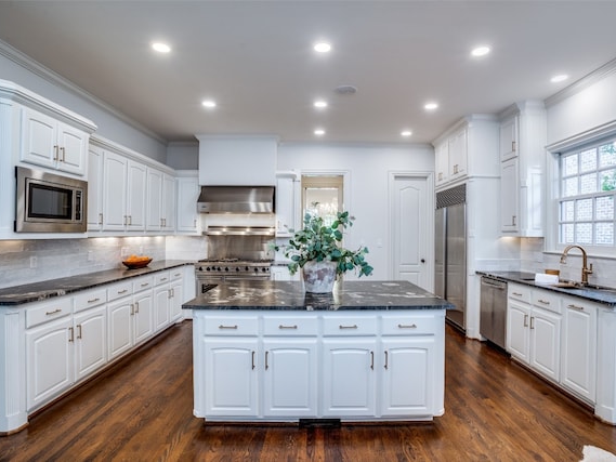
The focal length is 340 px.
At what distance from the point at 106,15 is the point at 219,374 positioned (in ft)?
8.70

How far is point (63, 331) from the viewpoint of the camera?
9.09 feet

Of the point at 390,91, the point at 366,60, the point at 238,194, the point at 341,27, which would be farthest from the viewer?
the point at 238,194

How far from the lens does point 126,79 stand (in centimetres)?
343

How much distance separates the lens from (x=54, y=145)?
9.30ft

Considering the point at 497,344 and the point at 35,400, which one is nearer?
the point at 35,400

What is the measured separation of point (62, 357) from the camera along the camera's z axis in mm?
2767

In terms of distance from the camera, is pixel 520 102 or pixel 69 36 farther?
pixel 520 102

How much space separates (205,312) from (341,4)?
2299mm

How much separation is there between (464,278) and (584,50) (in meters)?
2.76

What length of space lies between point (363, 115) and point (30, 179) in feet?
11.4

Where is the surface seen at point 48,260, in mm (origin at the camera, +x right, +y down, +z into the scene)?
(-2506, 283, 3351)

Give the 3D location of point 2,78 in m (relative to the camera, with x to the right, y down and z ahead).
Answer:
(-2.54, -1.28, 2.91)

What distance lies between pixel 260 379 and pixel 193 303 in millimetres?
716

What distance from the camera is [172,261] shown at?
548 centimetres

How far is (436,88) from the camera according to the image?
348 centimetres

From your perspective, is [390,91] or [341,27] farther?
[390,91]

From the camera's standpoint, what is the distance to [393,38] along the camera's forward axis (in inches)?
102

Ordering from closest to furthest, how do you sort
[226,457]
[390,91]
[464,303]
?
[226,457]
[390,91]
[464,303]

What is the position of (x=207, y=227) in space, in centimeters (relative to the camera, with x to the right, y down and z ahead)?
(-165, -5, 560)

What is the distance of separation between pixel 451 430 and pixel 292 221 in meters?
3.71

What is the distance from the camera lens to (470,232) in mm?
4358

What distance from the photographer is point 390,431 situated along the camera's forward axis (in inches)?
91.8
